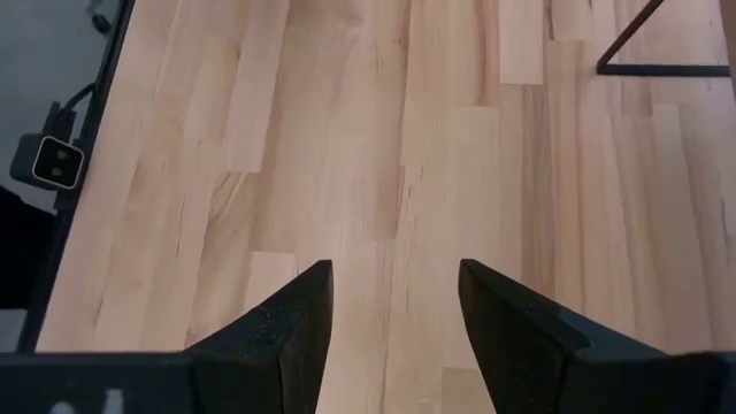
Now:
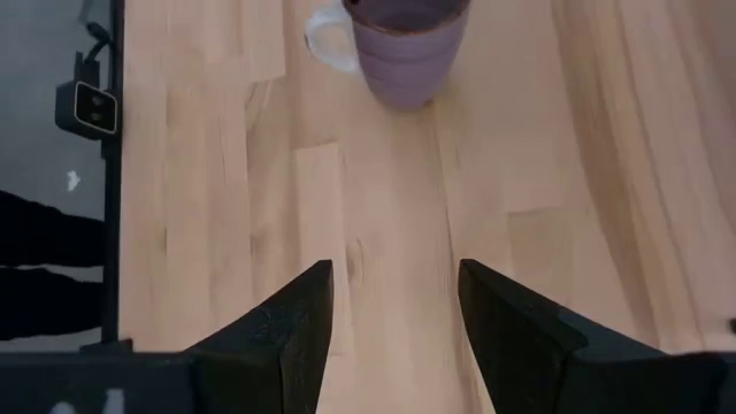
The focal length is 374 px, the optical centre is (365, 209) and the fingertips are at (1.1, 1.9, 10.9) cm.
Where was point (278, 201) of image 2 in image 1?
[223, 306]
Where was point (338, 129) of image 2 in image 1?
[297, 242]
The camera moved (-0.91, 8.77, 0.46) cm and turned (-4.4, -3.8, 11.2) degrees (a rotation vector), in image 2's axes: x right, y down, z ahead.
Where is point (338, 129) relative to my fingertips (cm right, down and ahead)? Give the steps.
In image 1: (297, 242)
Lens distortion: small
With the camera's turn undone = (297, 242) rotated by (4.4, 3.8, -11.2) degrees = (327, 223)
Shift in y = 223 - 129 = 94 px
Pixels from centre = 223 - 209 = 14 px
Depth = (focal length * move down - pixels from centre * move ahead) / shift = (374 * 8.77 - 14 * 0.46) / 94 = (3279.98 - 6.44) / 94 = 3273.54 / 94 = 34.8 cm
Right of the camera = (x - centre x) * depth / focal length = (338 - 365) * 34.8 / 374 = -2.5 cm
Down from the camera = (y - centre y) * depth / focal length = (129 - 209) * 34.8 / 374 = -7.4 cm
Offset = (right, down, depth) - fingertips = (-2.5, -7.4, 34.8) - (1.1, 1.9, 10.9) = (-3.6, -9.3, 23.9) cm
If I closed now, would that point be between the fingertips? no
